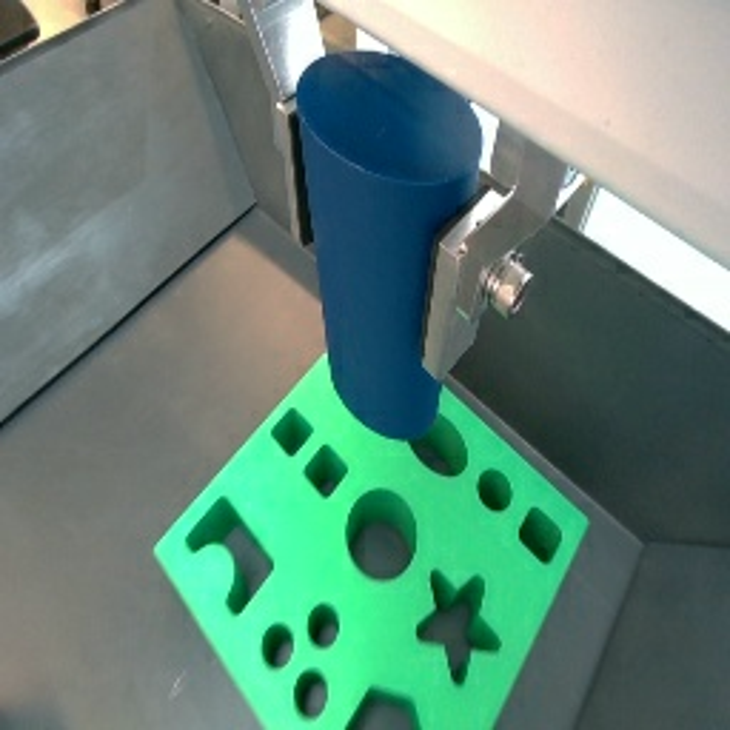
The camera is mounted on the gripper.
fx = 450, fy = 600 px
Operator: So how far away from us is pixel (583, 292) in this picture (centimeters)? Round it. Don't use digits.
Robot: Thirty-four centimetres.
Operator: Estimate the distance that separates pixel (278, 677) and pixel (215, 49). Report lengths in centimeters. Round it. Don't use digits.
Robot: Forty-nine centimetres.
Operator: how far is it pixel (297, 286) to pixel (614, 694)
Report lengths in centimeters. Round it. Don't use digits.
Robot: Thirty-nine centimetres.
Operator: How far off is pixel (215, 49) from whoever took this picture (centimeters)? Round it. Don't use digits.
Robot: Fifty-one centimetres.
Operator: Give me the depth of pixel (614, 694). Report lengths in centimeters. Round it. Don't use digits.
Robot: Thirty-one centimetres.
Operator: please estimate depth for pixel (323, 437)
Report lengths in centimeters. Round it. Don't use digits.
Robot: Thirty-six centimetres.
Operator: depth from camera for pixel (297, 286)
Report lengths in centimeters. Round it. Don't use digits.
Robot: Fifty centimetres.
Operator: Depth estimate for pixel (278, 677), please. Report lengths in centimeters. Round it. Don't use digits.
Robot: Twenty-nine centimetres.
